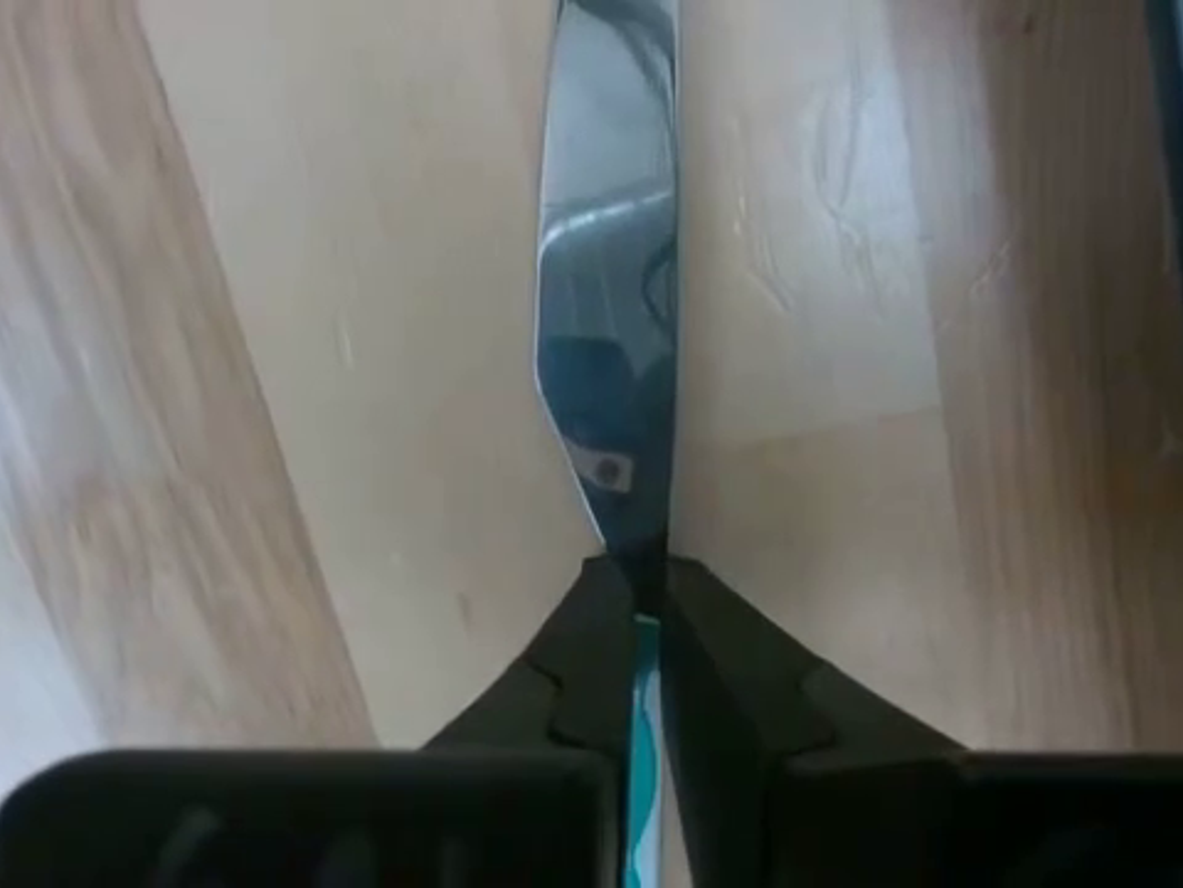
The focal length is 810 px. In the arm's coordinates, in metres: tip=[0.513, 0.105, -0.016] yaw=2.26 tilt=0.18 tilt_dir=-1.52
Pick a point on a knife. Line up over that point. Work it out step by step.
Knife: pixel (609, 297)
Spot straight below the gripper: (641, 586)
Offset right in the picture ≈ -0.005 m
Offset up in the picture ≈ 0.040 m
Picture right, in the arm's axes = (cos(yaw), sin(yaw)) = (cos(2.26), sin(2.26)) = (-0.636, 0.772)
Picture up, in the arm's axes = (-sin(yaw), cos(yaw)) = (-0.772, -0.636)
Move = offset right · picture right + offset up · picture up = -0.005 · (-0.636, 0.772) + 0.040 · (-0.772, -0.636) = (-0.028, -0.029) m
New position = tip + move = (0.513, 0.105) + (-0.028, -0.029) = (0.485, 0.076) m
Distance to move = √((-0.028)² + (-0.029)²) = 0.040 m
Lined up before moving (within 0.02 m)? 0.040 ≥ 0.02, so no
